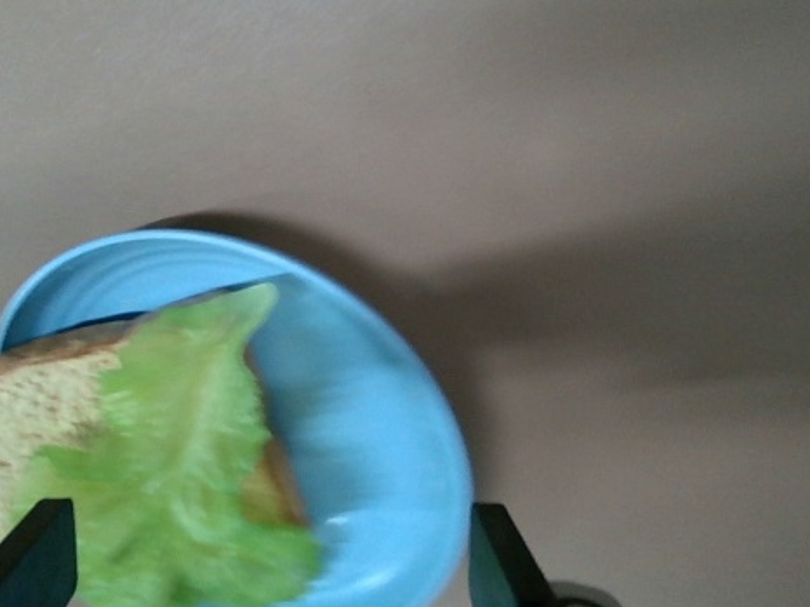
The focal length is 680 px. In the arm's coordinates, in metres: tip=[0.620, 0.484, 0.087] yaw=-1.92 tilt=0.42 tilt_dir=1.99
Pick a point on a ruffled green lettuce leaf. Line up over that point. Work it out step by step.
Ruffled green lettuce leaf: pixel (172, 489)
Spot straight below the gripper: (362, 356)
Gap right in the picture ~ -0.058 m
Gap up in the picture ~ -0.042 m
Picture right, in the arm's axes = (cos(yaw), sin(yaw)) = (cos(-1.92), sin(-1.92)) = (-0.342, -0.940)
Picture up, in the arm's axes = (-sin(yaw), cos(yaw)) = (0.940, -0.342)
Move = gap right * picture right + gap up * picture up = -0.058 * (-0.342, -0.940) + (-0.042) * (0.940, -0.342) = (-0.020, 0.069) m
New position = tip + move = (0.620, 0.484) + (-0.020, 0.069) = (0.600, 0.553) m
Length of the move = sqrt((-0.020)**2 + 0.069**2) = 0.072 m
Lined up before moving (within 0.02 m)? 0.072 >= 0.02, so no
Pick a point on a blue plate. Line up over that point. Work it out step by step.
Blue plate: pixel (374, 411)
Spot straight below the gripper: (362, 356)
Gap right in the picture ~ 0.005 m
Gap up in the picture ~ -0.023 m
Picture right, in the arm's axes = (cos(yaw), sin(yaw)) = (cos(-1.92), sin(-1.92)) = (-0.342, -0.940)
Picture up, in the arm's axes = (-sin(yaw), cos(yaw)) = (0.940, -0.342)
Move = gap right * picture right + gap up * picture up = 0.005 * (-0.342, -0.940) + (-0.023) * (0.940, -0.342) = (-0.023, 0.003) m
New position = tip + move = (0.620, 0.484) + (-0.023, 0.003) = (0.597, 0.487) m
Length of the move = sqrt((-0.023)**2 + 0.003**2) = 0.023 m
Lined up before moving (within 0.02 m)? 0.023 >= 0.02, so no
